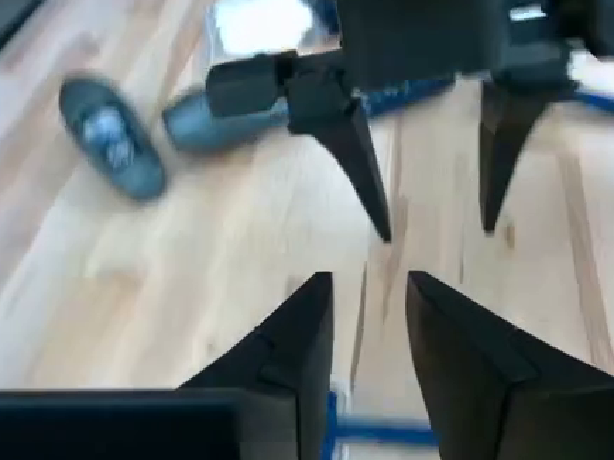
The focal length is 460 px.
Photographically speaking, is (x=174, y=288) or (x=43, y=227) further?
(x=43, y=227)

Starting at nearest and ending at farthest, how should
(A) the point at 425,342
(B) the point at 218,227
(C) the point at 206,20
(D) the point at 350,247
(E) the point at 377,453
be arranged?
(A) the point at 425,342
(E) the point at 377,453
(D) the point at 350,247
(B) the point at 218,227
(C) the point at 206,20

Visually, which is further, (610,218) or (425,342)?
(610,218)

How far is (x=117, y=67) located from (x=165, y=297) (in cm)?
23.8

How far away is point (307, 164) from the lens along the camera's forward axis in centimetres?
32.0

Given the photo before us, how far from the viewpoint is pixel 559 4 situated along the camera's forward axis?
17.2cm

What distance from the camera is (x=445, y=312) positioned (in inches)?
3.22

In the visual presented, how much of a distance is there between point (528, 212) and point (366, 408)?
154 mm

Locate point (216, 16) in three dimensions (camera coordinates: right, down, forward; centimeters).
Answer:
(-8.2, -19.6, 42.2)

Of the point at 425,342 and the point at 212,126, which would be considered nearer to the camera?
the point at 425,342

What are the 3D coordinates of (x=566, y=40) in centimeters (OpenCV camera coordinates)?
(10.5, -7.7, 17.7)

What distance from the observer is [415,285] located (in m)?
0.096

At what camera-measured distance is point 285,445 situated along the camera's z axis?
0.163 feet

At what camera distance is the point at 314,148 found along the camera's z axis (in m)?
0.327

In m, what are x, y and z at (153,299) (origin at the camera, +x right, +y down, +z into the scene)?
(-0.090, 0.041, 0.278)

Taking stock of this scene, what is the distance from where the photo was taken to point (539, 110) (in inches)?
7.23

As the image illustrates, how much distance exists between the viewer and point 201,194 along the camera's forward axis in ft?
1.042

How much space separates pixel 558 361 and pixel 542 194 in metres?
0.249

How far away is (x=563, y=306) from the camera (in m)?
0.242

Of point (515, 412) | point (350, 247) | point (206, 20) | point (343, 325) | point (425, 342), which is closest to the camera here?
point (515, 412)

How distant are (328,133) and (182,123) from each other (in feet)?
0.466

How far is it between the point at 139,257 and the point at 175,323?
0.055 m

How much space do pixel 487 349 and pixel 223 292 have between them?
0.222m
